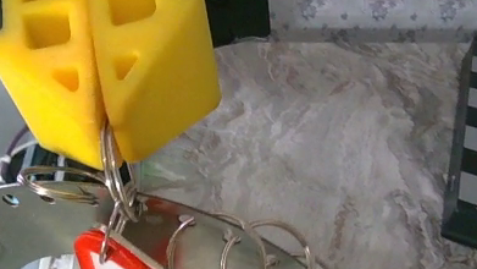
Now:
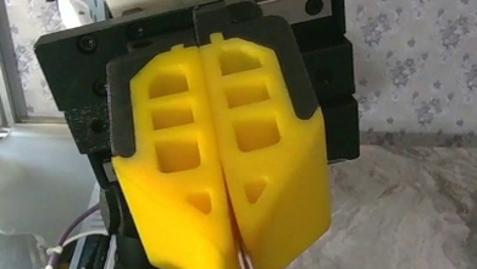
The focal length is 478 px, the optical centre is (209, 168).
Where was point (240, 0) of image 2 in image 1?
out of view
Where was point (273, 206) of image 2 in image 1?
[144, 87]
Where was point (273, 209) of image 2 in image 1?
[145, 91]
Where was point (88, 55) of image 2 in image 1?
moved
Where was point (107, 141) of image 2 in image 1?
moved
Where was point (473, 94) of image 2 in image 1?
out of view
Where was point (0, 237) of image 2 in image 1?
out of view
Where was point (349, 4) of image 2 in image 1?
out of view
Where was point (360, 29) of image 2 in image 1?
out of view
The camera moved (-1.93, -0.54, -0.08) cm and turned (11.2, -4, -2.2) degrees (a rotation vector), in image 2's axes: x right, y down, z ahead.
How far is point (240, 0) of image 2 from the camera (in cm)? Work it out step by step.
Same point in image 1: out of view, so can't triangulate
Estimated depth ≈ 14.2 cm
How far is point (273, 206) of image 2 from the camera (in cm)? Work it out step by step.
Same point in image 1: (144, 87)
Lens distortion: small
With the camera's turn undone = (144, 87) rotated by (-11.2, 4, 2.2) degrees = (180, 180)
Disparity in x = 180 - 273 = -93 px
Pixels from centre = 180 - 209 = -29 px
Depth = (focal length * move right - pixels from centre * move ahead) / disparity = (478 * (-1.93) - (-29) * (-0.08)) / (-93) = (-922.54 - 2.32) / (-93) = -924.86 / (-93) = 9.9 cm
